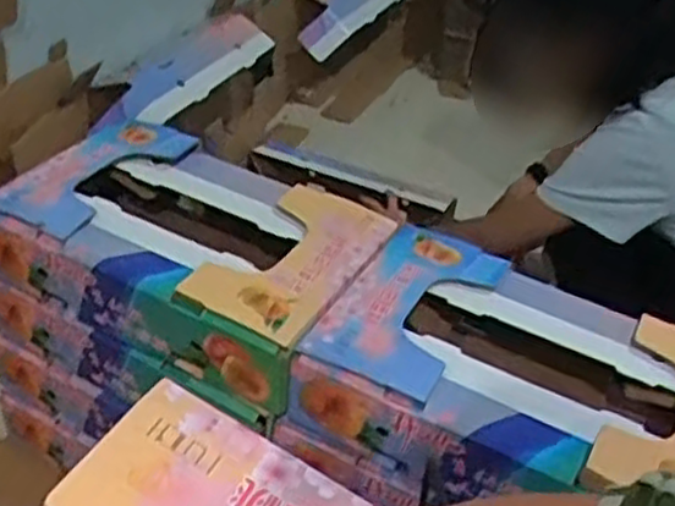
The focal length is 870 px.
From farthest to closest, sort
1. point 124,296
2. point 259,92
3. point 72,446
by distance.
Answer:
point 259,92 > point 72,446 > point 124,296

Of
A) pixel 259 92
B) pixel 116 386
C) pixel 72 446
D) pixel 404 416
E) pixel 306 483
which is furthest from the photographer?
pixel 259 92

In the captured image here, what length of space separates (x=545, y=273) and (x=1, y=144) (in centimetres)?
85.7

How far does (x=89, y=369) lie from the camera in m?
0.997

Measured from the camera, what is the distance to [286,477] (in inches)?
16.52

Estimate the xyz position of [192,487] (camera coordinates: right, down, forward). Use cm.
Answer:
(-6.7, 10.8, 40.0)

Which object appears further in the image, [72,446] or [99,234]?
[72,446]

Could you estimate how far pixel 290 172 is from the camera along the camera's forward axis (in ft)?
5.836

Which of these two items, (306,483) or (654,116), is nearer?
(306,483)

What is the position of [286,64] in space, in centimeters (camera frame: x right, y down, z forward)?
(-11.0, -41.1, 188.9)

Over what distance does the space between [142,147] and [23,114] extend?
1.165ft

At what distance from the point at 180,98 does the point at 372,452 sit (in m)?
0.940

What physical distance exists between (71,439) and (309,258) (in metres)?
0.423

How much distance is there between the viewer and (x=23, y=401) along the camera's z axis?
111.3 centimetres

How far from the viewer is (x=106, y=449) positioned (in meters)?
0.399

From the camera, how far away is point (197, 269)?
892 mm

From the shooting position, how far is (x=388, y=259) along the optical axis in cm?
94.9

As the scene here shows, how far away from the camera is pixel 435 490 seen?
82.8 cm

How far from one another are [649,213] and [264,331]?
57.2 centimetres

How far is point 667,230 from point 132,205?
2.253 ft

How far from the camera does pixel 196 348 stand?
88.8cm

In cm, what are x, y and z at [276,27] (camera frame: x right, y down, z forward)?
(-12.4, -46.2, 178.0)

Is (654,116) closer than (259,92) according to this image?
Yes
